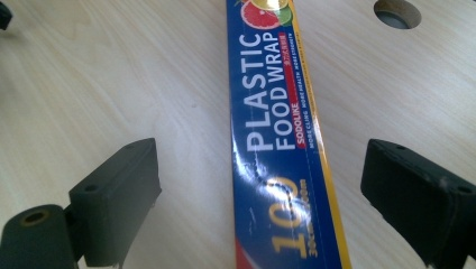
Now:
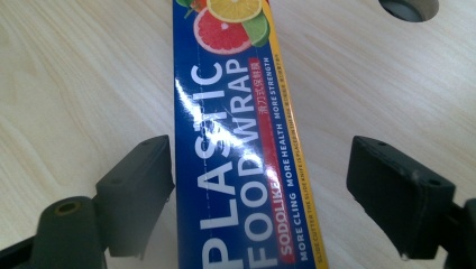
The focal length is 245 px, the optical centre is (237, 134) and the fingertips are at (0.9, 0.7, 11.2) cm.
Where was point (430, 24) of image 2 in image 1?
[414, 31]
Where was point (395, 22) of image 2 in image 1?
[387, 29]
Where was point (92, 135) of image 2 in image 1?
[152, 90]
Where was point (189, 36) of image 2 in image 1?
[237, 17]
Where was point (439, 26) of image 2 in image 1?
[421, 33]
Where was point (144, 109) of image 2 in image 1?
[192, 75]
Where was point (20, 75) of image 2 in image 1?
[99, 46]
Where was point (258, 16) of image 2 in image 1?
[285, 7]
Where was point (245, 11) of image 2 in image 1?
[276, 4]
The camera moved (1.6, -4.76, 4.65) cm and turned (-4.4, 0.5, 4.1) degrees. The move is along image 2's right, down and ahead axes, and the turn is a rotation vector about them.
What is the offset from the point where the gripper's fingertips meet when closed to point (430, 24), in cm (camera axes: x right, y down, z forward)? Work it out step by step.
Same point in image 1: (414, 31)
Lens distortion: small
Corrected for the turn = (414, 31) rotated by (4.4, -0.5, -4.1) degrees = (409, -4)
Shift in y = -4 - 24 = -28 px
Pixels from centre = -4 - 134 = -138 px
Depth = (focal length * move down - pixels from centre * move ahead) / shift = (245 * (-4.76) - (-138) * 4.65) / (-28) = (-1166.2 - (-641.7)) / (-28) = -524.5 / (-28) = 18.7 cm
Right of the camera ~ 14.8 cm
Down from the camera ~ -8.5 cm
Offset = (right, down, depth) - fingertips = (14.8, -8.5, 18.7) - (0.9, 0.7, 11.2) = (13.9, -9.2, 7.5) cm
Between the fingers? no
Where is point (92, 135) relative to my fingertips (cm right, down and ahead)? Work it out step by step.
Same point in image 1: (152, 90)
Lens distortion: small
Corrected for the turn = (152, 90) rotated by (4.4, -0.5, -4.1) degrees = (145, 77)
Shift in y = 77 - 135 = -58 px
Pixels from centre = 77 - 134 = -57 px
Depth = (focal length * move down - pixels from centre * move ahead) / shift = (245 * (-4.76) - (-57) * 4.65) / (-58) = (-1166.2 - (-265.05)) / (-58) = -901.15 / (-58) = 15.5 cm
Right of the camera = (x - centre x) * depth / focal length = (92 - 237) * 15.5 / 245 = -9.2 cm
Down from the camera = (y - centre y) * depth / focal length = (135 - 134) * 15.5 / 245 = 0.1 cm
Offset = (right, down, depth) - fingertips = (-9.2, 0.1, 15.5) - (0.9, 0.7, 11.2) = (-10.1, -0.6, 4.3) cm
Between the fingers? no
